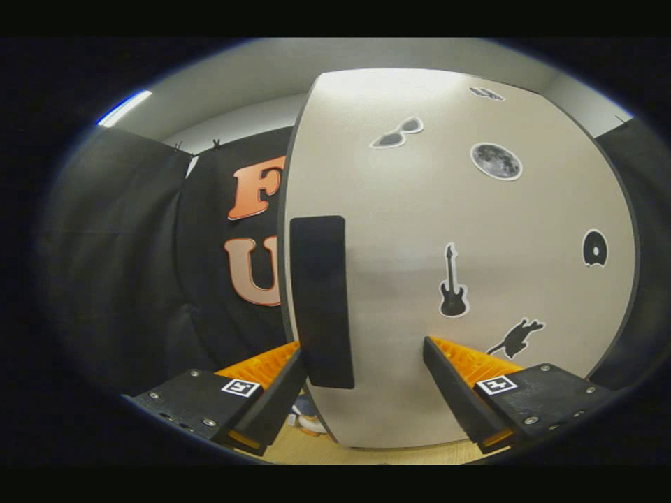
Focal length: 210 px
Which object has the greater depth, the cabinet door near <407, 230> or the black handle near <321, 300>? the cabinet door
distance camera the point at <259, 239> 67.7cm
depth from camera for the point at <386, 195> 15.1cm
